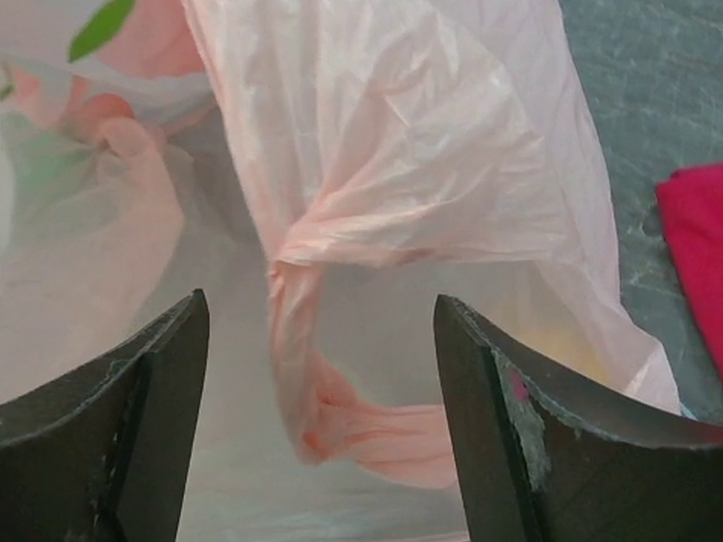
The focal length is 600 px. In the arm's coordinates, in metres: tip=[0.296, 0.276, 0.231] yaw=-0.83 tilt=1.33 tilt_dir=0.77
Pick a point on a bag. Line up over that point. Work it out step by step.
Bag: pixel (397, 152)
Going straight down, the gripper lands at: (320, 311)
Error right in the picture ≈ 0.021 m
Error up in the picture ≈ 0.019 m
Picture right, in the arm's axes = (cos(yaw), sin(yaw)) = (cos(-0.83), sin(-0.83)) = (0.675, -0.738)
Picture up, in the arm's axes = (-sin(yaw), cos(yaw)) = (0.738, 0.675)
Move = error right * picture right + error up * picture up = 0.021 * (0.675, -0.738) + 0.019 * (0.738, 0.675) = (0.028, -0.003) m
Target = tip + move = (0.296, 0.276) + (0.028, -0.003) = (0.324, 0.273) m
Length of the move = sqrt(0.028^2 + (-0.003)^2) = 0.028 m
Lined up before moving (within 0.02 m)? 0.028 >= 0.02, so no
